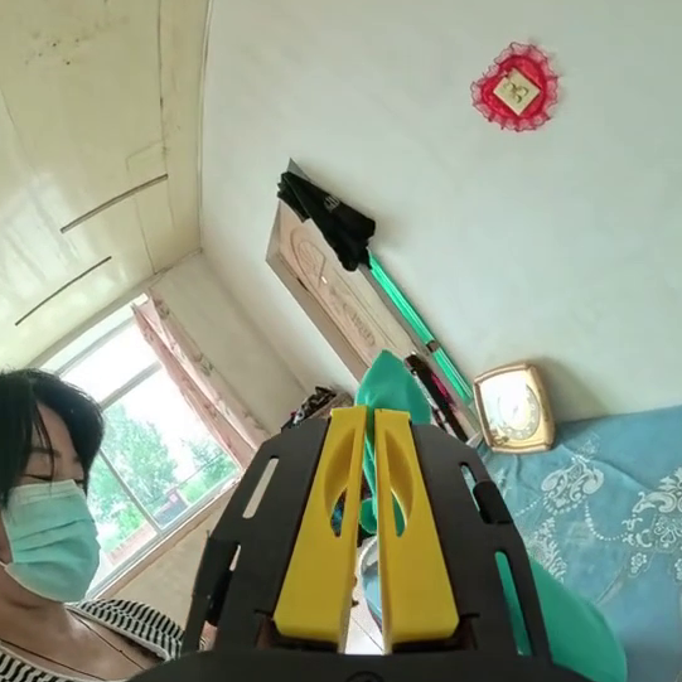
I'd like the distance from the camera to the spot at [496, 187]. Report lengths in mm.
1358 millimetres
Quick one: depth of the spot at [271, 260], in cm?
314.7 centimetres
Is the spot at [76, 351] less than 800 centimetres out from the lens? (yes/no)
yes
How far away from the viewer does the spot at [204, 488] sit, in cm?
358.7 centimetres
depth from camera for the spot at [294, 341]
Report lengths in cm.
369.3 centimetres
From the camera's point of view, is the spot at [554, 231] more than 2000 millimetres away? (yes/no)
no
